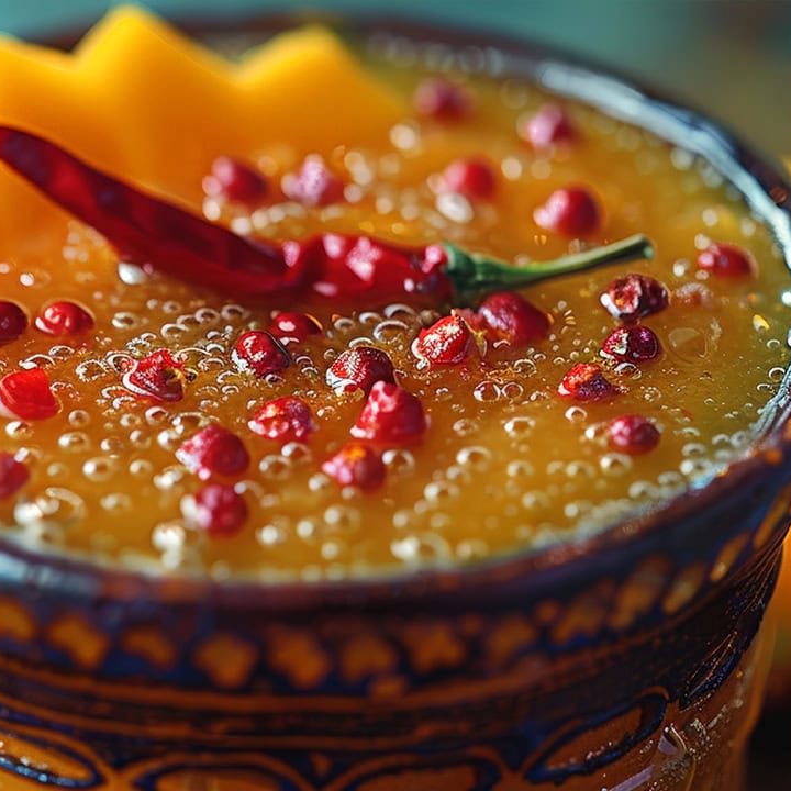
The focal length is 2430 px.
Determine the additional camera distance of the green chili stem at (513, 276) over point (78, 576). Answer: approximately 2.8 cm
I'd like the distance from the camera to the red chili pepper at (255, 256). Answer: approximately 17.1 cm
what depth is point (119, 118) at Answer: approximately 18.4 cm
In three-dimensional space, how far apart are the green chili stem at (513, 276) and the red chili pepper at (255, 256)? Answer: approximately 1.8 cm
how far apart point (119, 118) and point (78, 576) Answer: approximately 5.4 cm
How far from point (612, 401) is point (443, 448)? Answer: approximately 1.3 cm
What's the range from the camera to point (612, 401)? Answer: approximately 15.8 cm
From the camera, how far is point (443, 448)? Answer: approximately 15.4 cm
